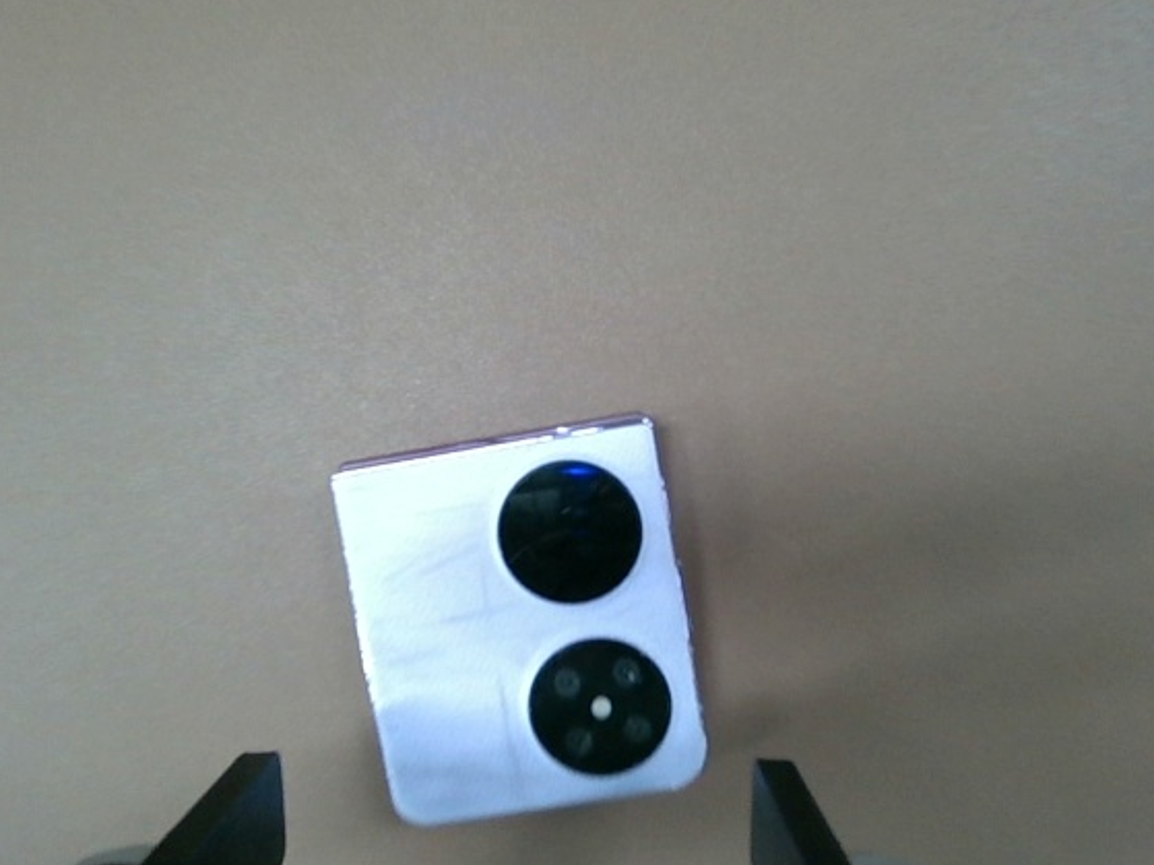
- estimated width of the phone (millimeters): 73
- depth reading for the phone (millimeters): 178
